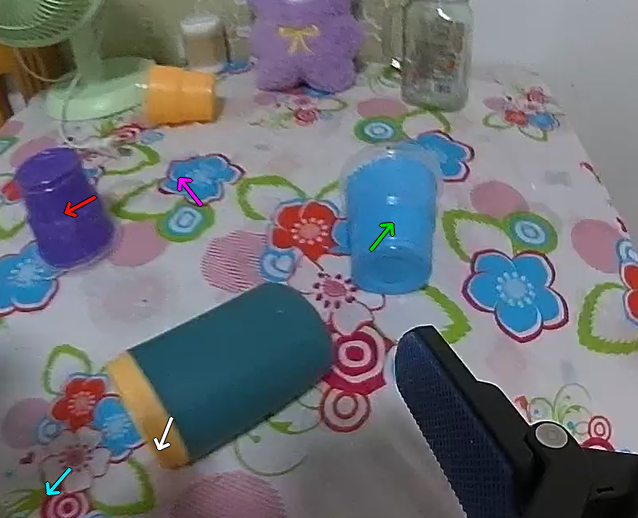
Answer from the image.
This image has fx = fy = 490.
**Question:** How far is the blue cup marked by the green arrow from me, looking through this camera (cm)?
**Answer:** approximately 30.8 centimetres

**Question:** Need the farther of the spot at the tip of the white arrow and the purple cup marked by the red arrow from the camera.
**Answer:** the purple cup marked by the red arrow

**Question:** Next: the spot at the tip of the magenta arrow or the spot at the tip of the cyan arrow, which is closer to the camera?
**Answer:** the spot at the tip of the cyan arrow

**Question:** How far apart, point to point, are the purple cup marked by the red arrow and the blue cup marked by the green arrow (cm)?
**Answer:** approximately 22.6 centimetres

